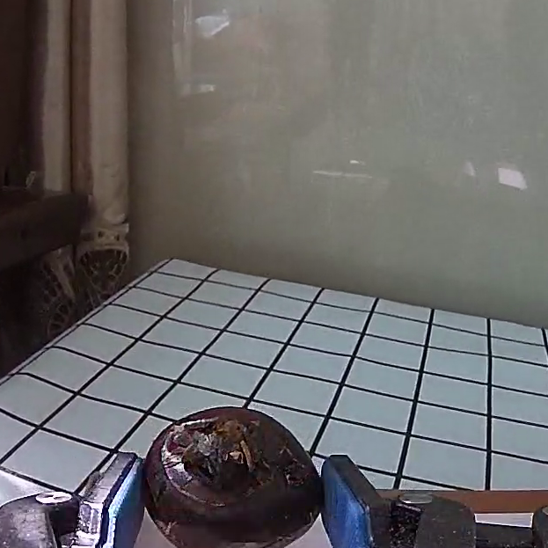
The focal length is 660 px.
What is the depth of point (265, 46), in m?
0.531
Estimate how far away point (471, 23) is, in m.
0.465
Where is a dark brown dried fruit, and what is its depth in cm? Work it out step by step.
Position in the image: (231, 487)
Opposite edges: (153, 520), (305, 451)
Span in pixels = √((305 − 153)² + (520 − 451)²) = 167 px
Actual span ≈ 3.7 cm
Depth = focal length × actual span ÷ span in pixels = 660 × 3.7 ÷ 167 = 14.6 cm
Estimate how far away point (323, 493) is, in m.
0.139
